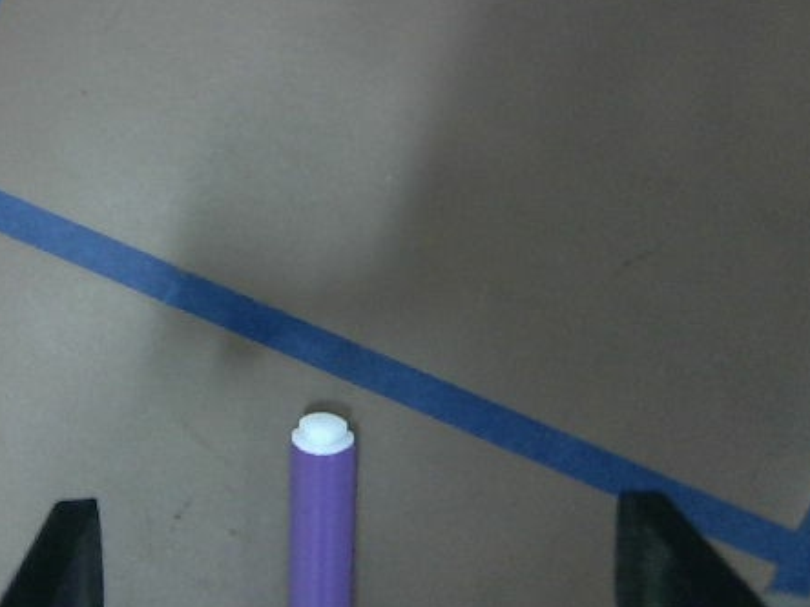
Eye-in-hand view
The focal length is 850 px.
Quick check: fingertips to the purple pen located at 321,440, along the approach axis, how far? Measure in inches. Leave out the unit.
1.7
